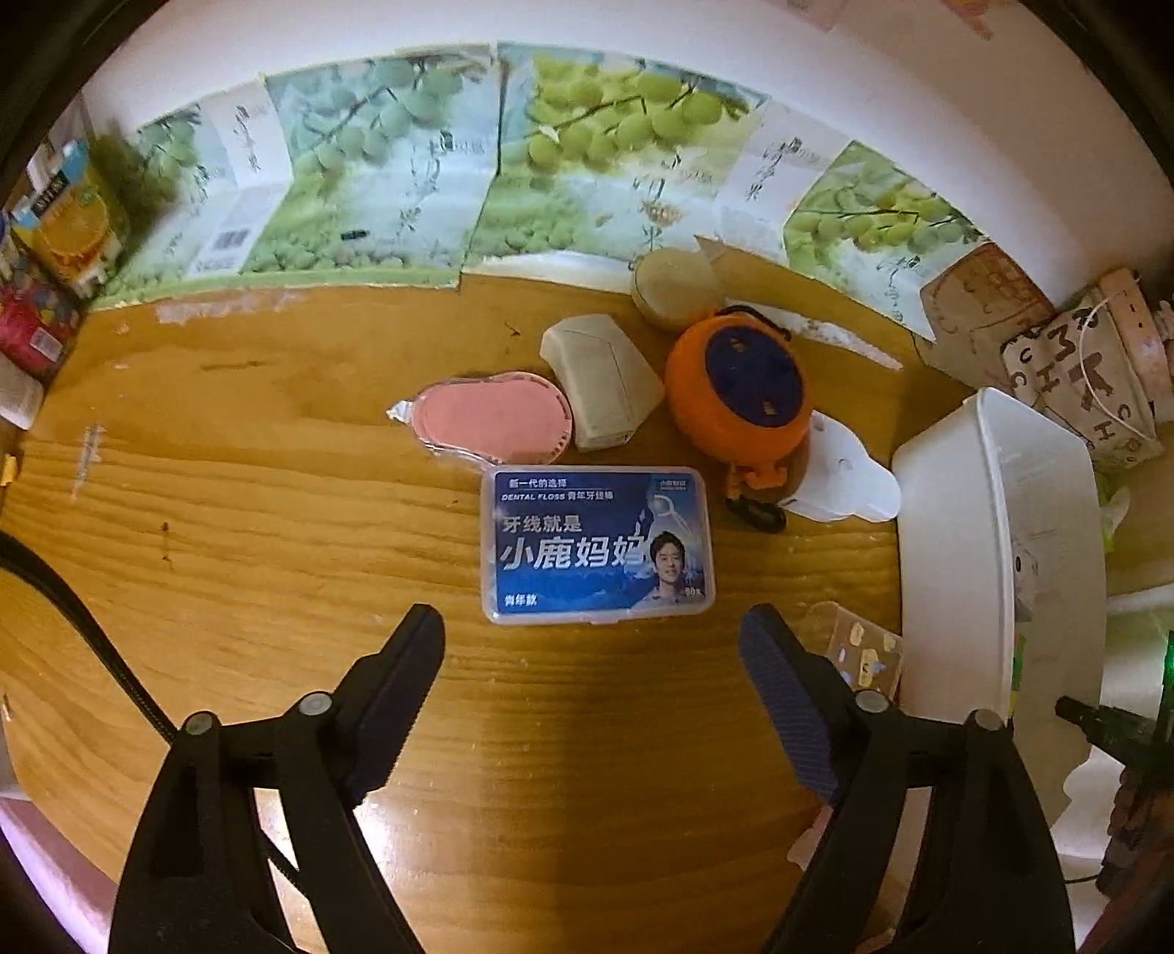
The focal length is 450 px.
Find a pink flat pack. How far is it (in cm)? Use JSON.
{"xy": [489, 419], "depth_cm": 18.9}
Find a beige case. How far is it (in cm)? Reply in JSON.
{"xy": [602, 382], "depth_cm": 19.4}
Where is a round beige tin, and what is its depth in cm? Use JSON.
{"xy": [673, 287], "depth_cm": 22.4}
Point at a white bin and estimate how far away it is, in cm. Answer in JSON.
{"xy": [954, 558], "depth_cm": 18.0}
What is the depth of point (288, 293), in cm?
20.4
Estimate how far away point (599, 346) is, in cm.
19.8
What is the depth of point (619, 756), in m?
0.179
